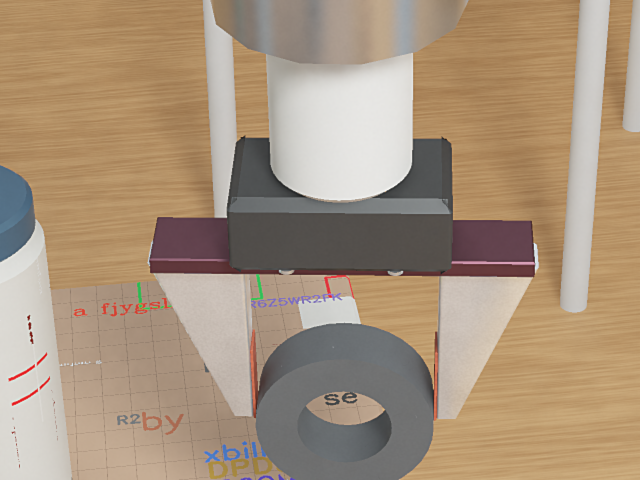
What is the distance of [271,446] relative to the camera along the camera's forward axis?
65.2 cm

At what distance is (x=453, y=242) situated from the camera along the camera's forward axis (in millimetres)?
608

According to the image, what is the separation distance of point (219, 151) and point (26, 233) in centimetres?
133.3

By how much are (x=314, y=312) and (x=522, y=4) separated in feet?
5.762

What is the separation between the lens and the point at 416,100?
7.721ft

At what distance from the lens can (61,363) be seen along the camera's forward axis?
0.835 meters

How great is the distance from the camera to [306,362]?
63.1 centimetres

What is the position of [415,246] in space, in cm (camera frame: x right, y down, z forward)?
(2.9, 0.2, 58.6)

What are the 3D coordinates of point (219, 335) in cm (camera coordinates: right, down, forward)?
(-3.3, 3.1, 62.8)

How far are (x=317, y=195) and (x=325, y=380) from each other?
3.30 inches

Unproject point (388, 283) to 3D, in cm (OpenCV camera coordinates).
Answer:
(7.3, 4.6, 203.0)

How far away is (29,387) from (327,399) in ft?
0.515

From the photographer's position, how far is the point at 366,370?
2.067 feet

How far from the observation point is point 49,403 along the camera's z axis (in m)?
0.714

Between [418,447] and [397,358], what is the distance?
3.4 cm

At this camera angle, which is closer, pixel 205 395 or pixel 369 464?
pixel 369 464

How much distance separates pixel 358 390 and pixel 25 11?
6.590 feet

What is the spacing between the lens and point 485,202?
215.9 centimetres

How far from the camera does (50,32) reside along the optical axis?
2518mm

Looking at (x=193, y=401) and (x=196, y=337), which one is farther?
(x=193, y=401)
